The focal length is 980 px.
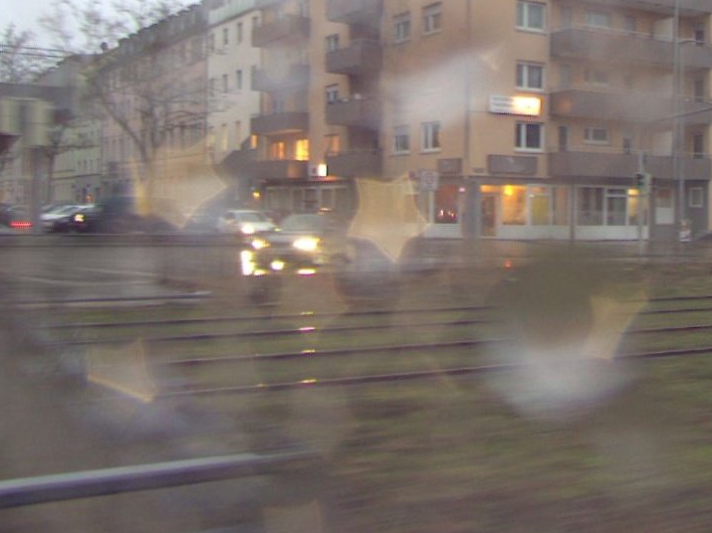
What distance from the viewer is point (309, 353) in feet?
31.2

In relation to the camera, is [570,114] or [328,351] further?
[570,114]

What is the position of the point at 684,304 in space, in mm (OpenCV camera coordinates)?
(4849, 529, 14350)

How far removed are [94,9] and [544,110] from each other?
21537 millimetres

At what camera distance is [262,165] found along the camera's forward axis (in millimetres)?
61260

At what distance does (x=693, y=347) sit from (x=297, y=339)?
410cm

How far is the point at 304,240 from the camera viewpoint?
26.8 meters

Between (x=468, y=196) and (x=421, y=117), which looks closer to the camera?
(x=468, y=196)

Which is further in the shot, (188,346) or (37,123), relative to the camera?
(37,123)

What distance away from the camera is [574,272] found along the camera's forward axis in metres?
19.6

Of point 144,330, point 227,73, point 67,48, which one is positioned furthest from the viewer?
point 227,73

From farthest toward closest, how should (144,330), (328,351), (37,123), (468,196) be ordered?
(468,196) > (37,123) > (144,330) > (328,351)

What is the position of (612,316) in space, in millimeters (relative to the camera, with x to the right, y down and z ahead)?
(3284, 601, 12461)

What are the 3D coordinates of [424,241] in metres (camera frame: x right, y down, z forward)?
(3.12, -1.12, 44.54)

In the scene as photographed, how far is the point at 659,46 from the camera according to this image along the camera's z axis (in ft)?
155

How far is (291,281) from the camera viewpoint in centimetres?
1711

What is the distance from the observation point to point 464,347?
10.0 meters

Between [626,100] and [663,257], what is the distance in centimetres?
2478

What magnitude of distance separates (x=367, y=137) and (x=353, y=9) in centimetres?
703

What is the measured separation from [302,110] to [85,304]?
46376 millimetres

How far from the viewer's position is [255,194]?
6527 cm

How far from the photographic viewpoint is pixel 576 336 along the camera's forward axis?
10.8 metres

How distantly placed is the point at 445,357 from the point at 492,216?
37714 millimetres
